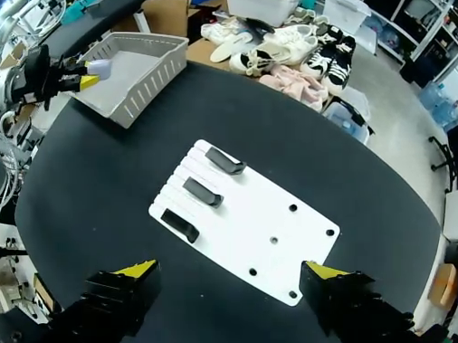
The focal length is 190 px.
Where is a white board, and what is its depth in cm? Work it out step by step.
Position in the image: (254, 233)
Opposite edges: (218, 263), (271, 181)
Apparent span = √((271 − 218)² + (263 − 181)²) = 98 px
Actual span ≈ 15.9 cm
Distance = focal length × actual span ÷ apparent span = 190 × 15.9 ÷ 98 = 30.8 cm
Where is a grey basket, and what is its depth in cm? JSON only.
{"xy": [147, 61], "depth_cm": 39.7}
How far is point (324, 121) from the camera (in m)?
0.346
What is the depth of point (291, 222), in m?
0.298
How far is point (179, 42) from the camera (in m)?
0.324
